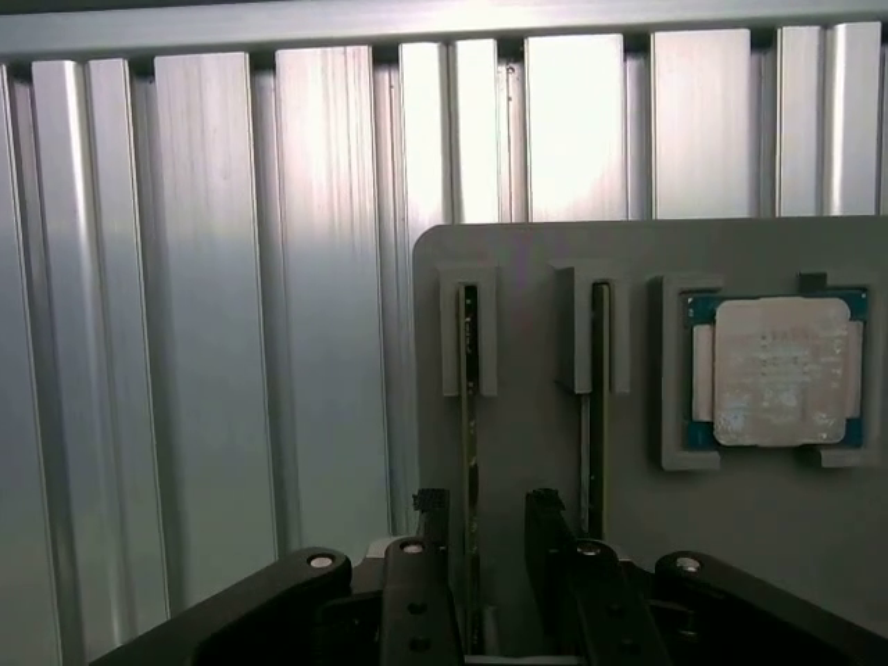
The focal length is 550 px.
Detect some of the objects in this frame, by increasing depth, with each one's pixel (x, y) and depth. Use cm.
green RAM stick: [468, 305]; 14.9 cm
silver computer processor: [781, 375]; 15.5 cm
gray plastic tray: [815, 527]; 17.1 cm

